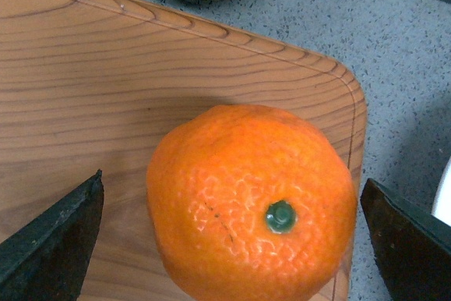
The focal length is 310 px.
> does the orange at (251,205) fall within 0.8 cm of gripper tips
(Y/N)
N
